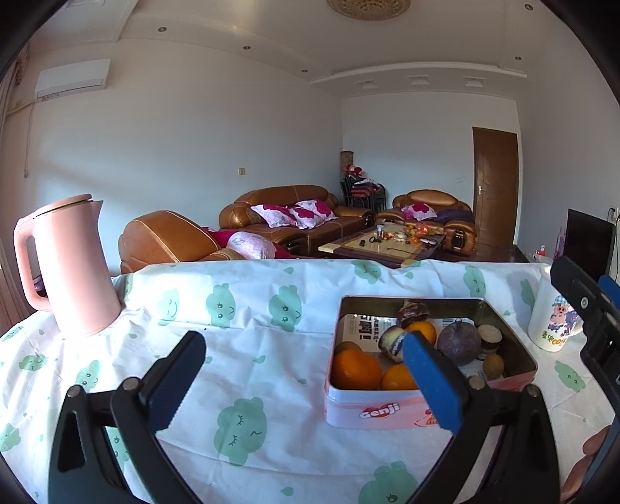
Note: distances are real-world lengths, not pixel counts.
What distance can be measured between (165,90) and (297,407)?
112.89 inches

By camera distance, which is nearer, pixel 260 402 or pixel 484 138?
pixel 260 402

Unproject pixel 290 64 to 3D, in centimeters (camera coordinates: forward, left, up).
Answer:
(266.2, 18.7, 305.8)

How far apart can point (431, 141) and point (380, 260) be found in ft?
11.157

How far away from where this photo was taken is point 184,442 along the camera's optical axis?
135 mm

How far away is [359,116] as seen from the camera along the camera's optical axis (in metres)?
3.976

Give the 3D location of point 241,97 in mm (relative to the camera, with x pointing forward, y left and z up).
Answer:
(2440, 792, 2171)

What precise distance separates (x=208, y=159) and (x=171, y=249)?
1772 mm

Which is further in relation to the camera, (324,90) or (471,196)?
(324,90)

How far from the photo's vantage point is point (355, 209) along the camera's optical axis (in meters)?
3.620

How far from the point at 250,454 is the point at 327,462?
0.189ft

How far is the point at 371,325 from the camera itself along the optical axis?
0.931ft

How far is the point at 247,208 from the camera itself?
2.526m

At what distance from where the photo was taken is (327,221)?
10.043 feet

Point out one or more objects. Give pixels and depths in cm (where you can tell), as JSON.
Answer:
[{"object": "cloth", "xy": [248, 349], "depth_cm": 25.9}, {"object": "kettle", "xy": [70, 264]}]

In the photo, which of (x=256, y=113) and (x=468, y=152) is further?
(x=468, y=152)

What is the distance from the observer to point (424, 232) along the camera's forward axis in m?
1.930

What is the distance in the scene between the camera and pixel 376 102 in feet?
12.095
